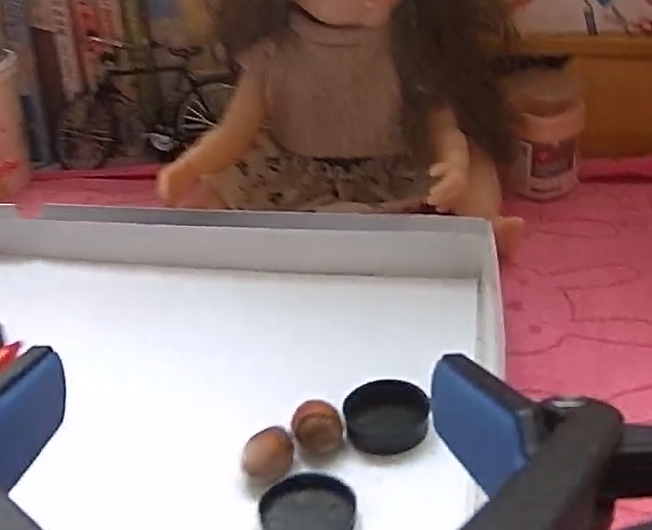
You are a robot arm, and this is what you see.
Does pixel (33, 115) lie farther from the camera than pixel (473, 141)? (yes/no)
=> yes
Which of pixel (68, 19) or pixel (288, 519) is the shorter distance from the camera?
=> pixel (288, 519)
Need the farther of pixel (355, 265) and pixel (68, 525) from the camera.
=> pixel (355, 265)
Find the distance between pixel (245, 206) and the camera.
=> 17.6 inches
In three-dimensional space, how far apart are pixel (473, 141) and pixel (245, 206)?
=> 5.6 inches
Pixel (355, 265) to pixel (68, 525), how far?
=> 7.8 inches
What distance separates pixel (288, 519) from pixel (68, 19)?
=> 17.2 inches
